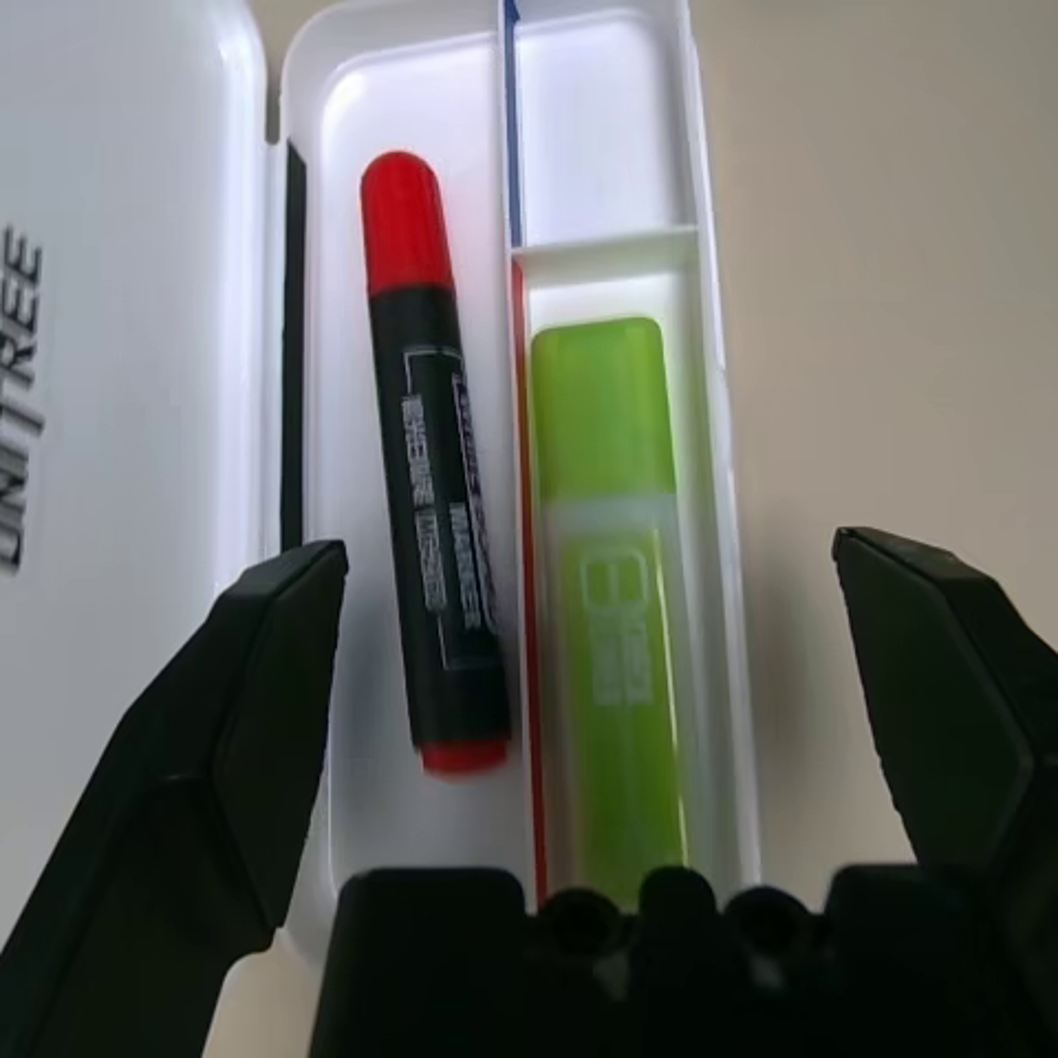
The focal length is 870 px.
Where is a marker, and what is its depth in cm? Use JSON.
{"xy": [457, 684], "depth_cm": 15.4}
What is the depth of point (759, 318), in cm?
17.3
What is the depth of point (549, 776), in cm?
15.7
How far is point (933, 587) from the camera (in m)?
0.097
